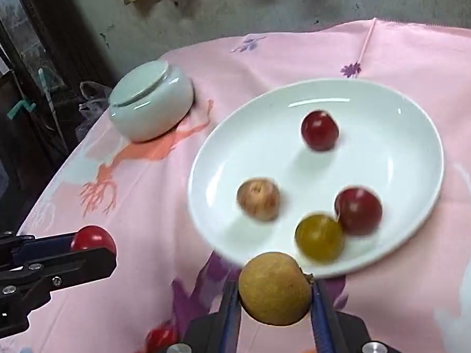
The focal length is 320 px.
Input: Suppose the white plate near x=387, y=150 and a cup placed at the exact middle of the image trade positions. Which way does the white plate near x=387, y=150 travel, right or left?
Output: Left
Input: Should a centred tool travel away from or towards the right side of the frame to grab the white plate near x=387, y=150?
Output: Towards
Input: For someone facing the lens head-on, which arm, left or right, would have to reach across their body to touch the small red tomato near x=321, y=133?
Output: Right
